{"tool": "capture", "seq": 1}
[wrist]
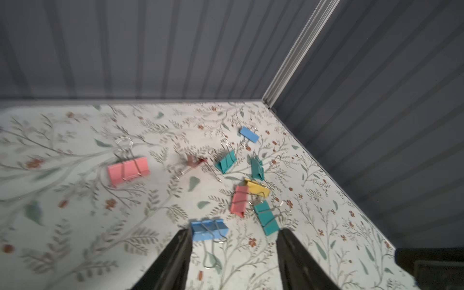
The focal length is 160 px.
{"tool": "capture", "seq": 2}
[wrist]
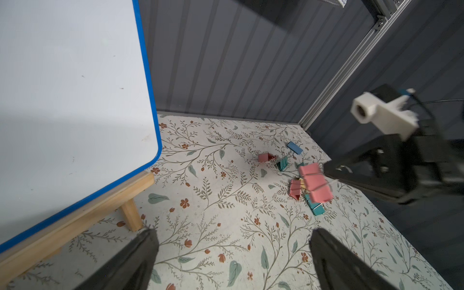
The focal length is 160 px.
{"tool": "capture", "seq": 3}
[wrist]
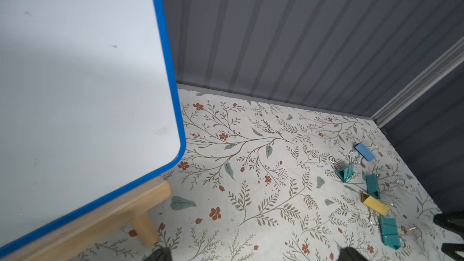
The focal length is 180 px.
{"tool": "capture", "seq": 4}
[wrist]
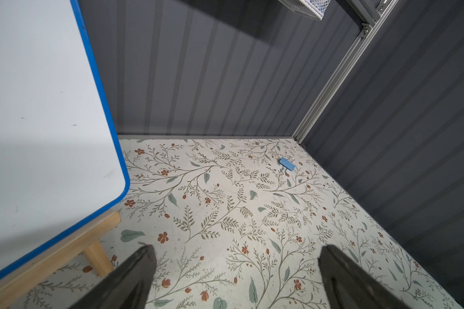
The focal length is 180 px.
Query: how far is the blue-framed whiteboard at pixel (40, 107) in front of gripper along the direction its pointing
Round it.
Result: 3 inches
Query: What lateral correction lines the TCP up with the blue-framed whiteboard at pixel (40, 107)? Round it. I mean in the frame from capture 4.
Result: left 6 inches
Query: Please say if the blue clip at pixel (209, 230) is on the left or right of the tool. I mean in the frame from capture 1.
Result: left
